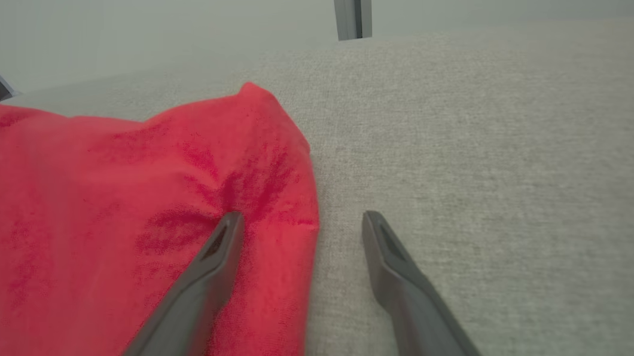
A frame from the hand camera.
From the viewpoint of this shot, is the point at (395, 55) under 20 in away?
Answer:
Yes
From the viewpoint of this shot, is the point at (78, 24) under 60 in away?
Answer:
Yes
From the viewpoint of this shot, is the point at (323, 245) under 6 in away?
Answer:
Yes
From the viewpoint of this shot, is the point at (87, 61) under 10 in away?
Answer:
No
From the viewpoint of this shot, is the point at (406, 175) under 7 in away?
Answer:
Yes
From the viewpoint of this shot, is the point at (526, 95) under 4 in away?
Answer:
No
